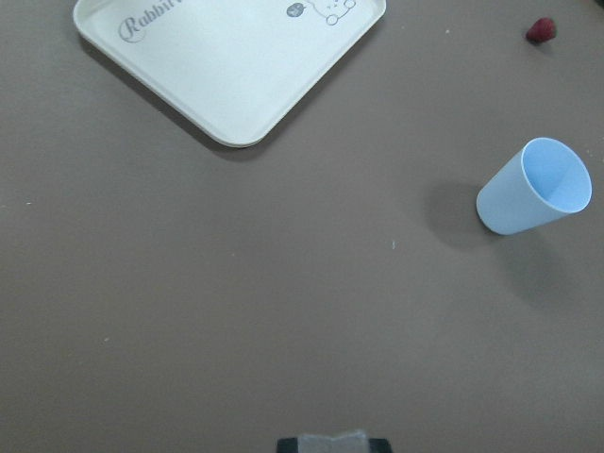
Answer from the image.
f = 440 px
Looking from the camera, how much further away is the spot at pixel <301, 22> than the spot at pixel <36, 367>? No need to be exact.
20cm
Who is nearer to the camera, the spot at pixel <348, 431> or the spot at pixel <449, 273>?
the spot at pixel <348, 431>
Compare the depth of the spot at pixel <43, 398> and the spot at pixel <232, 37>. Which is farther?
the spot at pixel <232, 37>
